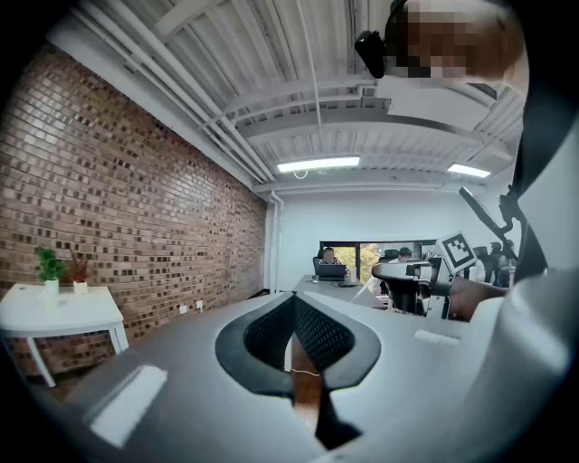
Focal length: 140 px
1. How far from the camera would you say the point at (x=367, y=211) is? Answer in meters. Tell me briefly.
Estimated at 2.86 m.
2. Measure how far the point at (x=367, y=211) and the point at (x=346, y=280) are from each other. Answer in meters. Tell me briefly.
Looks like 1.88 m.
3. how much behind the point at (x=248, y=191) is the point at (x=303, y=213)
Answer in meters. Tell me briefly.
Something like 0.46 m.
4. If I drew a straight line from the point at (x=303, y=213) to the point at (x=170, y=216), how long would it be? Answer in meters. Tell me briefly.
2.54 m
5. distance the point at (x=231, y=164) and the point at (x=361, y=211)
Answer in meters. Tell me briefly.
approx 2.83 m
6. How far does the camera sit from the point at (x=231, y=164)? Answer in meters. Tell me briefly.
About 2.10 m.
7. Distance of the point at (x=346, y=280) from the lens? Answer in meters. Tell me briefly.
It's about 1.72 m away.
